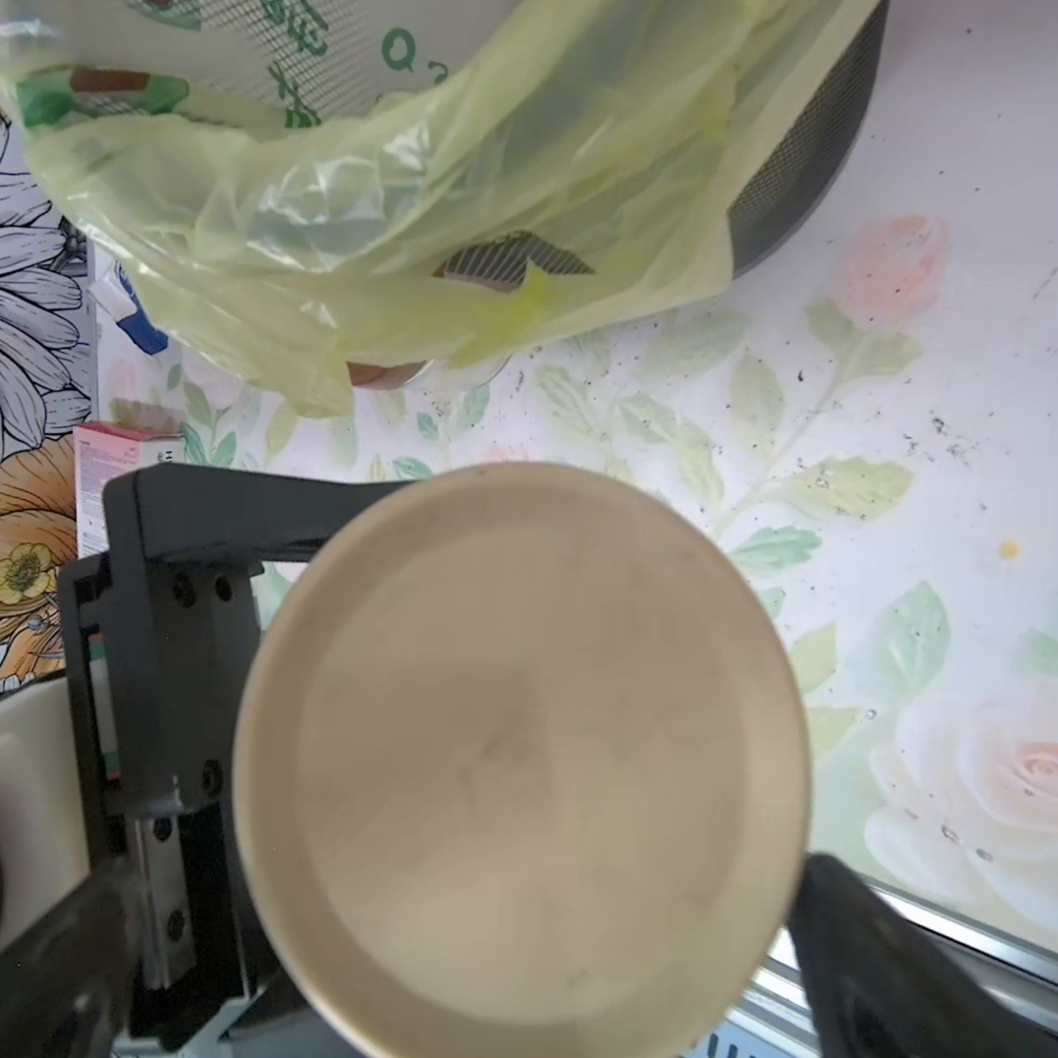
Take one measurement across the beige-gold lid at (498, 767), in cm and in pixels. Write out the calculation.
Physical size ≈ 7.7 cm
Opposite edges: (235, 767), (808, 767)
Apparent size = 808 - 235 = 573 px
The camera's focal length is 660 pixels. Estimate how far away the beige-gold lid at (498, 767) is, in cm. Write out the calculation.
Depth = focal length · physical size / apparent size = 660 · 7.7 / 573 = 8.9 cm
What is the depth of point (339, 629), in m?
0.10
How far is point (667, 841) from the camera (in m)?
0.09
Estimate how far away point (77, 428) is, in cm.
57.6
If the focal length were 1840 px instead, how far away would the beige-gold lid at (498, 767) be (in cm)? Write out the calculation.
Depth = focal length · physical size / apparent size = 1840 · 7.7 / 573 = 24.7 cm
